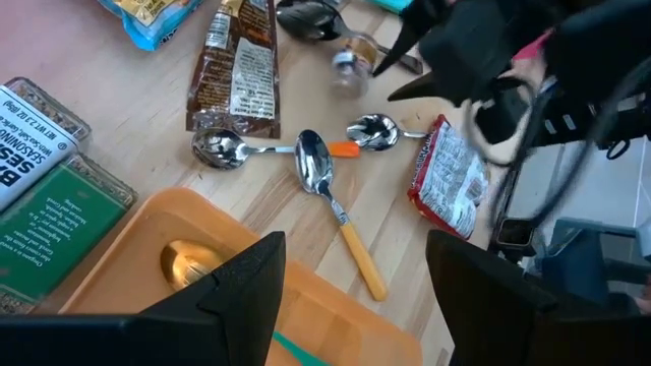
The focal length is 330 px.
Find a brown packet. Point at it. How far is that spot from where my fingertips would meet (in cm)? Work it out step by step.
Where the fingertips would meet: pixel (359, 243), depth ≈ 11.0 cm
Brown packet: pixel (234, 96), depth ≈ 27.2 cm
Forward = object depth - fingertip depth = 27.2 - 11.0 = 16.2 cm
Right of the fingertips ≈ -8.8 cm
Down from the fingertips ≈ -9.4 cm
Straight-line distance = √(forward² + right² + down²) = √(16.2² + (-8.8)² + (-9.4)²) = 20.7 cm
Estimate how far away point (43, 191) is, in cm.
17.1
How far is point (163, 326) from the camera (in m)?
0.042
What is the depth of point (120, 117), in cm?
23.0
